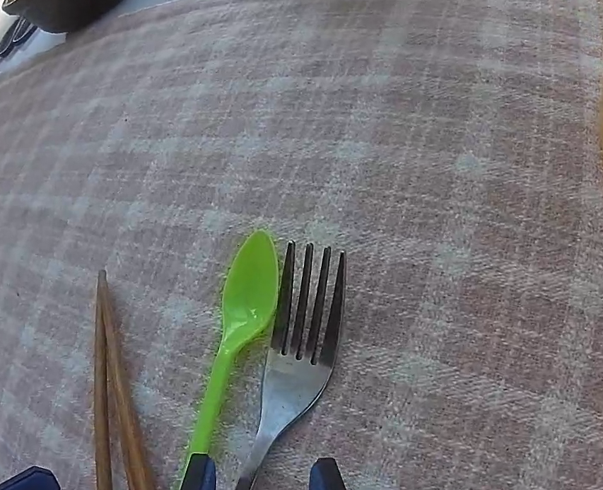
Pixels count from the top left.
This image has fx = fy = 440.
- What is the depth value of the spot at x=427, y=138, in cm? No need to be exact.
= 16
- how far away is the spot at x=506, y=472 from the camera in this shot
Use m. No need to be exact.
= 0.11
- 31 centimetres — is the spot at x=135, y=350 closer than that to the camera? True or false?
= True.
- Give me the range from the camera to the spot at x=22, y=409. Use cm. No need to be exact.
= 18
